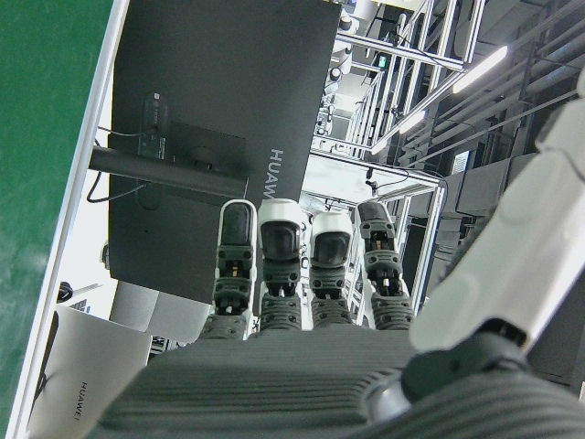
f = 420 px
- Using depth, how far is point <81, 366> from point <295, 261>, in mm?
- About 735 mm.
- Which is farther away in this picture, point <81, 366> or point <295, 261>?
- Point <81, 366>.
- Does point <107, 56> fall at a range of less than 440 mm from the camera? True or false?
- True.
